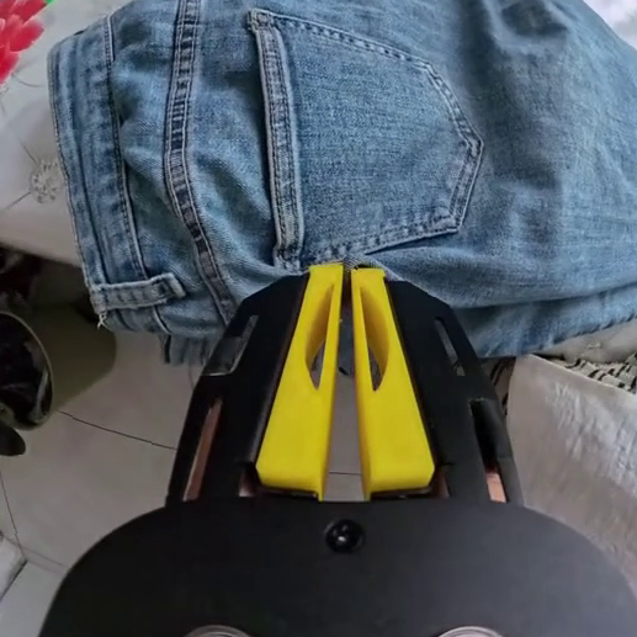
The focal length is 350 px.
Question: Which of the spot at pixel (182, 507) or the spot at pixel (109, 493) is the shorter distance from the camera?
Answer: The spot at pixel (182, 507).

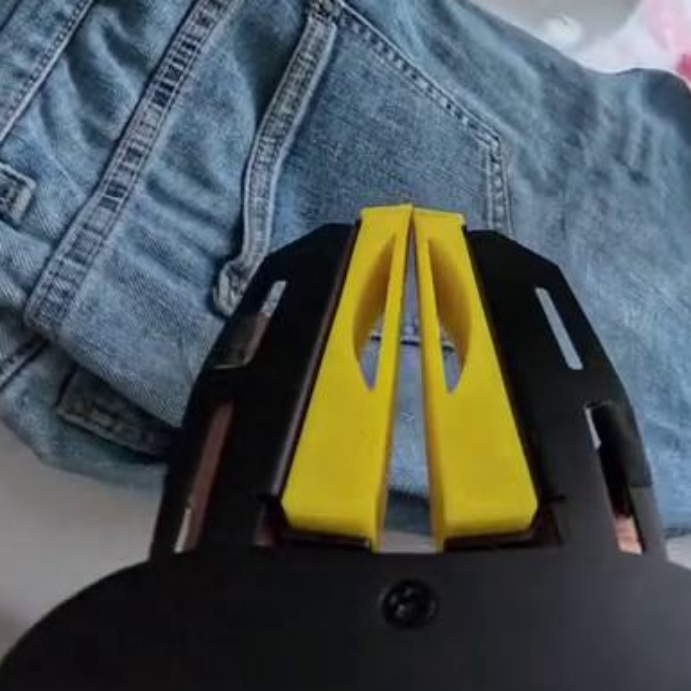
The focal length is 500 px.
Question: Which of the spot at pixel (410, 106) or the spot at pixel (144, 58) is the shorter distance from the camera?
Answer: The spot at pixel (144, 58).

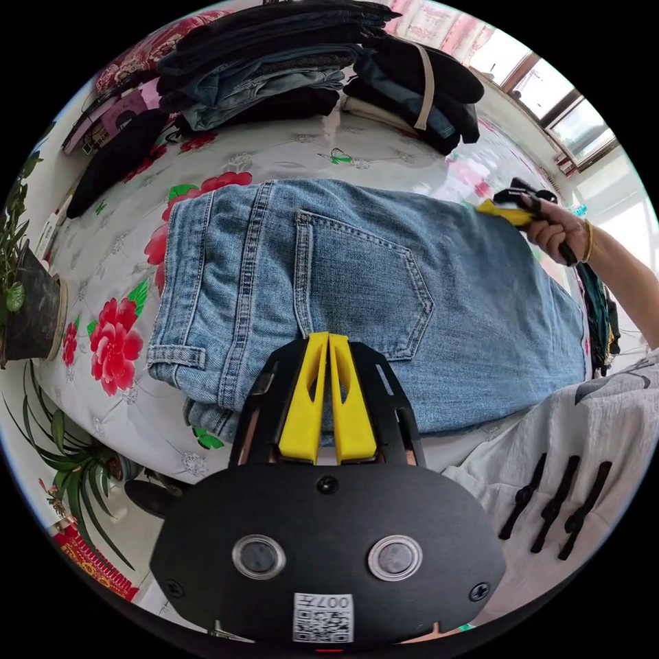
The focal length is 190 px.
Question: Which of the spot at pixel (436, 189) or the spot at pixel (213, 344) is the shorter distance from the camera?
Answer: The spot at pixel (213, 344).

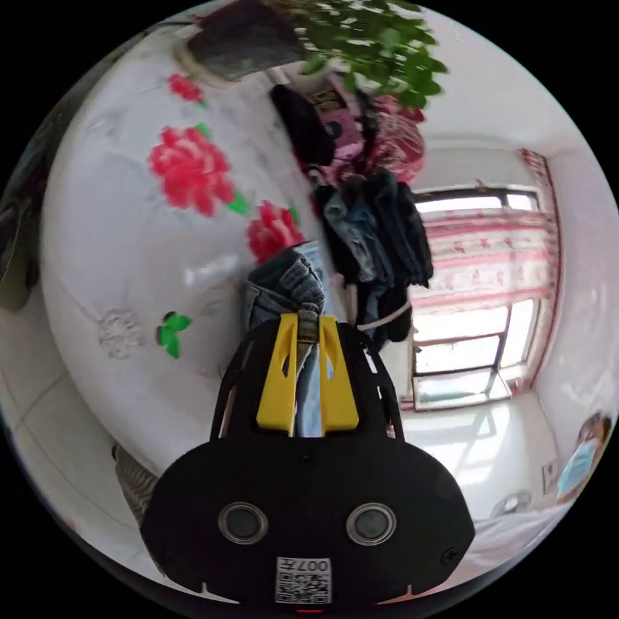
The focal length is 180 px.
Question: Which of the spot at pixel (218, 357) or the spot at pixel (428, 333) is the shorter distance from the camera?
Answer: The spot at pixel (218, 357).

